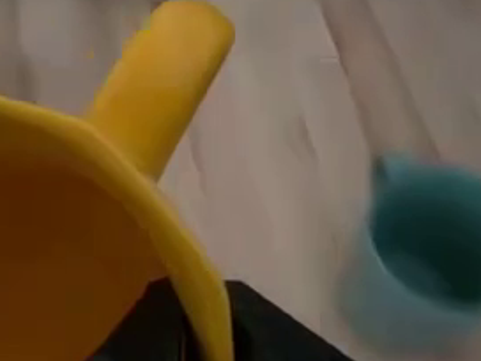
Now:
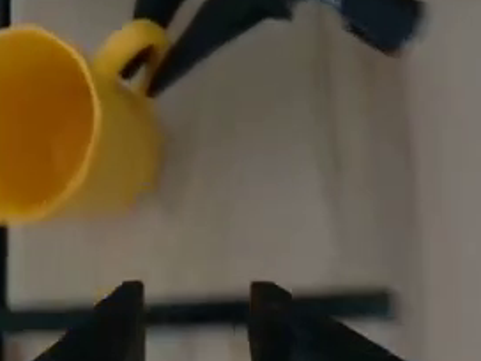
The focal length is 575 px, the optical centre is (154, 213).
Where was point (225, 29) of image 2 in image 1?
moved
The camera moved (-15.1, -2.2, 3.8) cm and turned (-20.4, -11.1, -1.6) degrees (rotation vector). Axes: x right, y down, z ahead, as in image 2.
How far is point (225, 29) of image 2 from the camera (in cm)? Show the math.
In image 1: it moved, so can't triangulate
Estimated depth ≈ 25.3 cm
